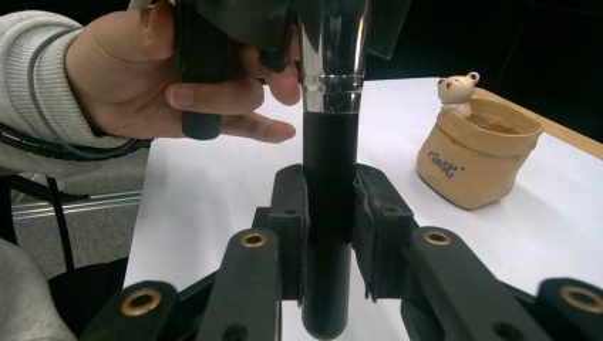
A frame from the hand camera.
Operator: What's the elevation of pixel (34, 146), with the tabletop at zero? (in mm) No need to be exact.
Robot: 59 mm
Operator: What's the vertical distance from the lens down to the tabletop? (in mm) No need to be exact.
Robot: 177 mm
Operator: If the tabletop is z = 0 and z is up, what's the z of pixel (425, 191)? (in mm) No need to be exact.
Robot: 0 mm
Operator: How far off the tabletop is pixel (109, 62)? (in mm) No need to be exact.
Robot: 124 mm
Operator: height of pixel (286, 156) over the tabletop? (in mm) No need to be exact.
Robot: 0 mm
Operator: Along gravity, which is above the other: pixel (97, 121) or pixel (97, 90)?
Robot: Pixel (97, 90)
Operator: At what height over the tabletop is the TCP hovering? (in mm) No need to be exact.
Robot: 107 mm
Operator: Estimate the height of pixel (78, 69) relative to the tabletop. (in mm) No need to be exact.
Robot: 117 mm
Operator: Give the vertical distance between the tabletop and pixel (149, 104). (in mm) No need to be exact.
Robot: 91 mm
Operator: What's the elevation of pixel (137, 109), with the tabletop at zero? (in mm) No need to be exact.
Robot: 89 mm
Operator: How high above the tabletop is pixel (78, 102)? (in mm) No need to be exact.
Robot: 94 mm
